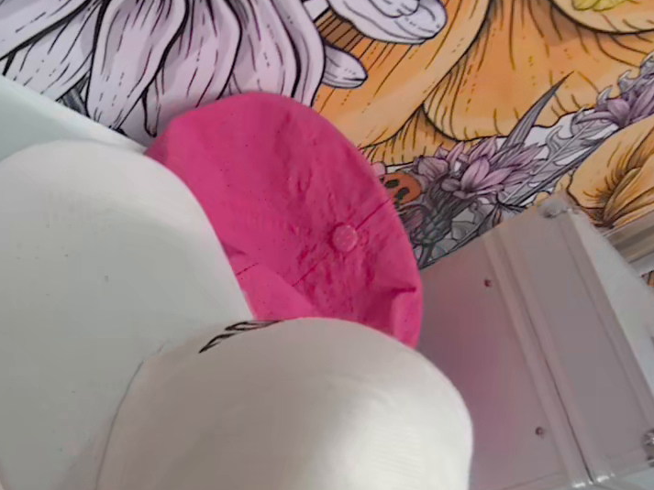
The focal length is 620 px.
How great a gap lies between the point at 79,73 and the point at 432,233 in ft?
1.145

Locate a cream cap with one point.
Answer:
[222,430]

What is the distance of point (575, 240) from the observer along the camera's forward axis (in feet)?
1.263

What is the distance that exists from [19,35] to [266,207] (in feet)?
0.495

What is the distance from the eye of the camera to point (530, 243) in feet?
1.315

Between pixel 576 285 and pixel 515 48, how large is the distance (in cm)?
14.7

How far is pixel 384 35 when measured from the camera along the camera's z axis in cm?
38.5

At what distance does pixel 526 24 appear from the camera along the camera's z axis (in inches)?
16.31

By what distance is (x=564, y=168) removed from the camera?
56.7 cm

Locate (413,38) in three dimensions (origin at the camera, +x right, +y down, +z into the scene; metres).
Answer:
(0.045, -0.109, 0.394)

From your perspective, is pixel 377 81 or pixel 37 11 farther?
pixel 377 81

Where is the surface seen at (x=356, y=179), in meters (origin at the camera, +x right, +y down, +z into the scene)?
(0.013, -0.034, 0.381)

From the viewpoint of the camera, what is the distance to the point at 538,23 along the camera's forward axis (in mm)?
418

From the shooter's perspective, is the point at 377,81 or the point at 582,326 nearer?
the point at 582,326

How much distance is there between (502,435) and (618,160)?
305mm

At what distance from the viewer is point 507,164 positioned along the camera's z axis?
53.3cm

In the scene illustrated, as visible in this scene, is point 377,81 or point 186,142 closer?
point 186,142

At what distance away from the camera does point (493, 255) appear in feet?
1.352
